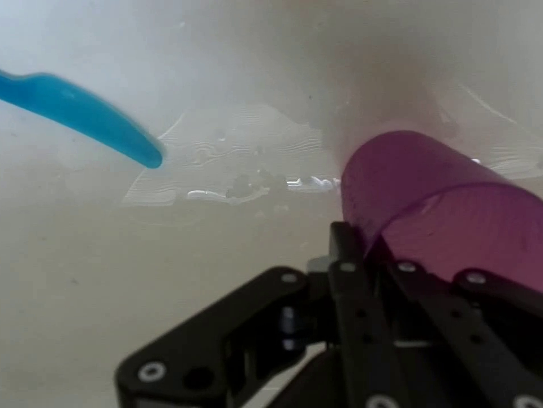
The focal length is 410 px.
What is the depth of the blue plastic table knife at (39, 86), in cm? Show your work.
Real span ~ 2.2 cm
Edges: (29, 111), (45, 73)
Span in pixels = sqrt((45 - 29)**2 + (111 - 73)**2) = 41 px
Depth = focal length * real span / span in pixels = 410 * 2.2 / 41 = 22.0 cm
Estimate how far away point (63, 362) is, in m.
0.313
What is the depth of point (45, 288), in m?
0.281
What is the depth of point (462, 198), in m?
0.198
